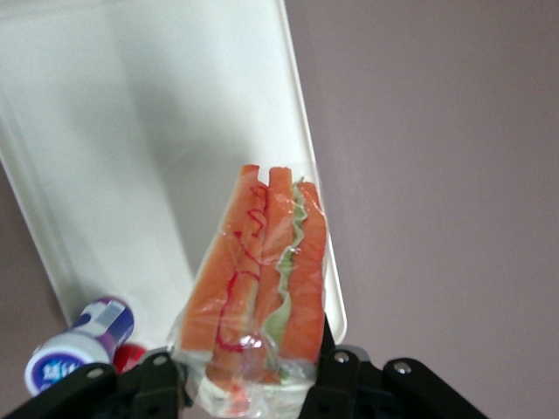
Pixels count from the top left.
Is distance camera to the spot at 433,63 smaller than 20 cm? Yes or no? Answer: No
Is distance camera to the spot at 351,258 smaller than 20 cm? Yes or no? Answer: No
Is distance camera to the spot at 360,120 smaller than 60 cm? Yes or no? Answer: Yes
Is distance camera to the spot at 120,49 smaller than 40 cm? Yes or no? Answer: Yes
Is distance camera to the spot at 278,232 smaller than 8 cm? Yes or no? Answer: No
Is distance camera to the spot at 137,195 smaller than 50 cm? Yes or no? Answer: Yes
